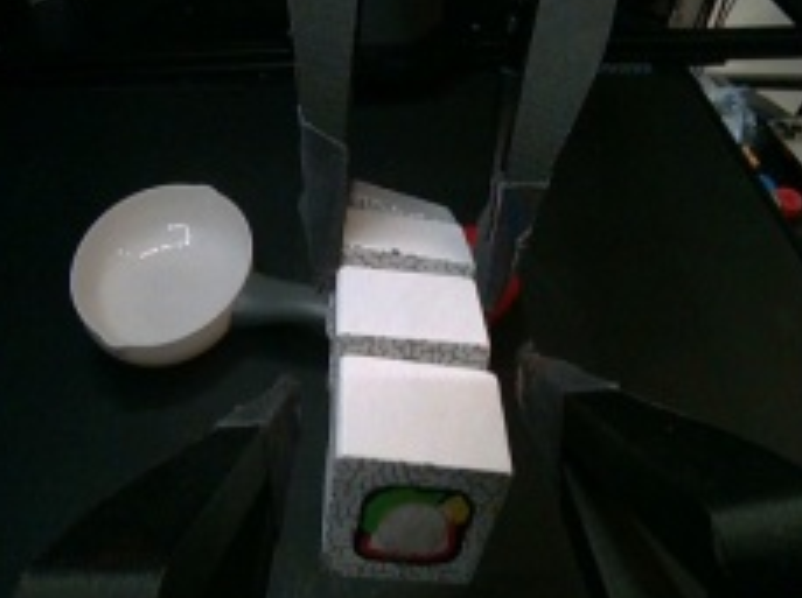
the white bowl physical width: 11.1 centimetres.
